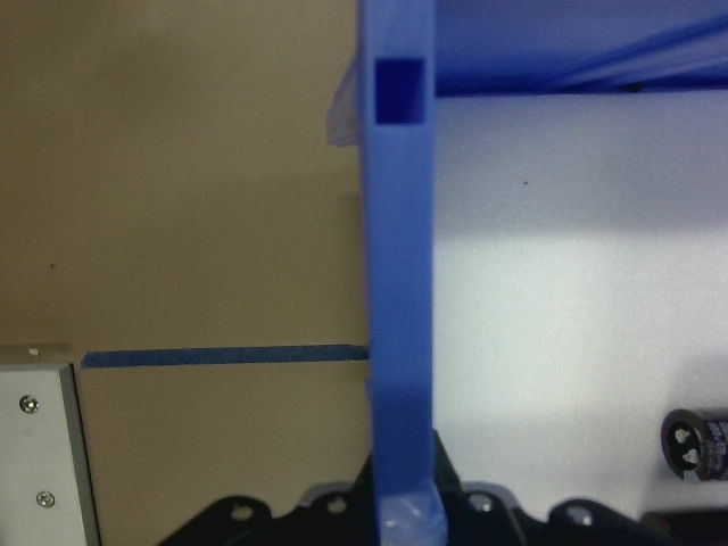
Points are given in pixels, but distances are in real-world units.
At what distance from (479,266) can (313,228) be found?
0.10 metres

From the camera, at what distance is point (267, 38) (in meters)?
0.28

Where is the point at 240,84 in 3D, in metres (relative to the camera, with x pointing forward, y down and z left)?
(0.284, -0.101, 0.069)

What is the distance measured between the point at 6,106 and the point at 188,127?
0.322 feet

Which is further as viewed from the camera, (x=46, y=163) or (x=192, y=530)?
(x=46, y=163)

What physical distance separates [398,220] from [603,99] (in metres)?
0.25

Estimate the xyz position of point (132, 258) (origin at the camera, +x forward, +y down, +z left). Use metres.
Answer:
(0.299, -0.008, 0.134)

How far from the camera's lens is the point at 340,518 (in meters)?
0.11

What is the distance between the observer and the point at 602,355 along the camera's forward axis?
0.31 metres

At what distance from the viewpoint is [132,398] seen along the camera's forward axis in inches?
12.32

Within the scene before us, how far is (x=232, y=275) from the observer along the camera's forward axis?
0.990ft

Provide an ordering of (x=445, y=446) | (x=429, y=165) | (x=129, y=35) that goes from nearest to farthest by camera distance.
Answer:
1. (x=429, y=165)
2. (x=445, y=446)
3. (x=129, y=35)

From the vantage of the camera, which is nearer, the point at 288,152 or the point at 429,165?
the point at 429,165

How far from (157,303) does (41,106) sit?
0.402 feet

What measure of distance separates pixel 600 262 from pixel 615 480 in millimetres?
140

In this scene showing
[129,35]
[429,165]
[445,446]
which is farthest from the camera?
[129,35]

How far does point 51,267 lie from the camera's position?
0.981 ft

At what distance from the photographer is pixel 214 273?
301 mm

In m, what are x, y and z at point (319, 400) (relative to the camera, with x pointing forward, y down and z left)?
(0.315, 0.077, 0.030)

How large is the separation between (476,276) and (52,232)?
0.24m

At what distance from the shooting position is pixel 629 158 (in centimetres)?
29.5

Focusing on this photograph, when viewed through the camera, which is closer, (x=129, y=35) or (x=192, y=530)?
(x=192, y=530)

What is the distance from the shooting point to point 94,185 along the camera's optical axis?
29.1 centimetres
